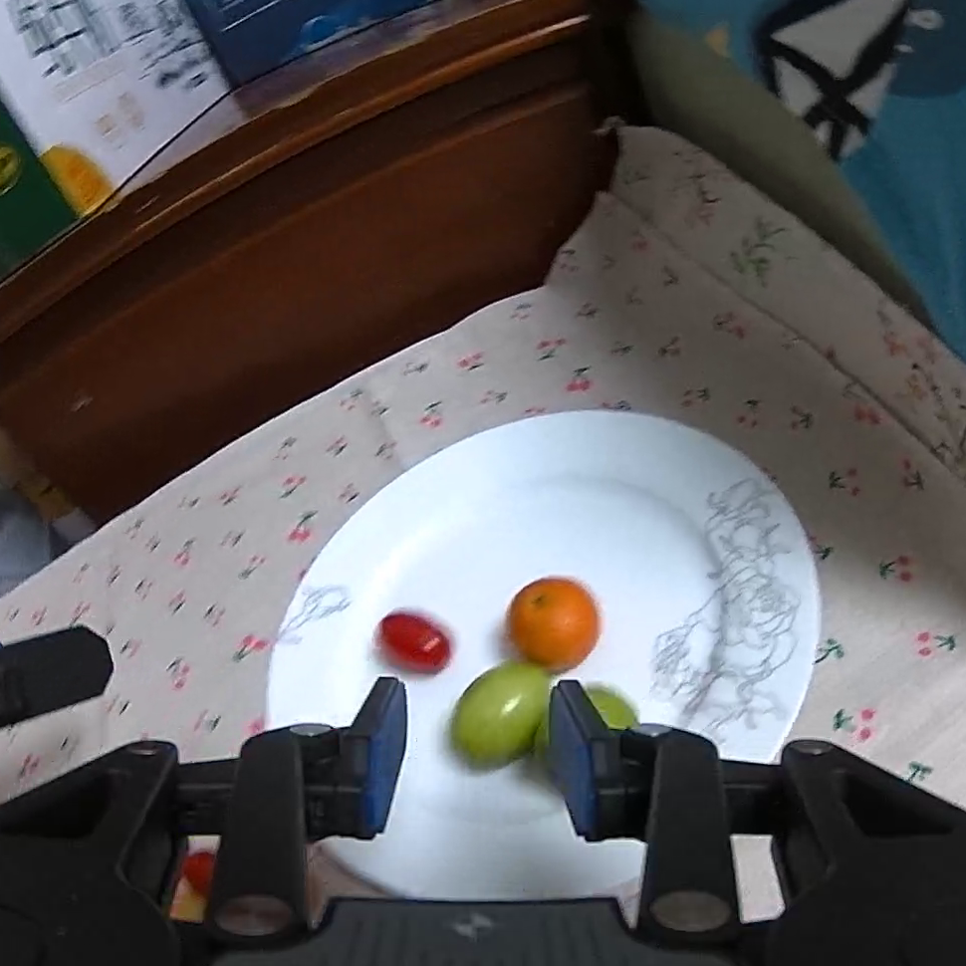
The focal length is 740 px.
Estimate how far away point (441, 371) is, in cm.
40.1
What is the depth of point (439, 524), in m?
0.317
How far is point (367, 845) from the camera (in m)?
0.223
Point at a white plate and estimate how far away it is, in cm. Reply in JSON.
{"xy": [688, 547], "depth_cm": 26.1}
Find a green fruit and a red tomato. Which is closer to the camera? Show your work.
Green fruit: pixel (500, 713), depth ≈ 22.3 cm
Red tomato: pixel (411, 641), depth ≈ 26.7 cm
Depths: 22.3 < 26.7
Closer to the camera: green fruit
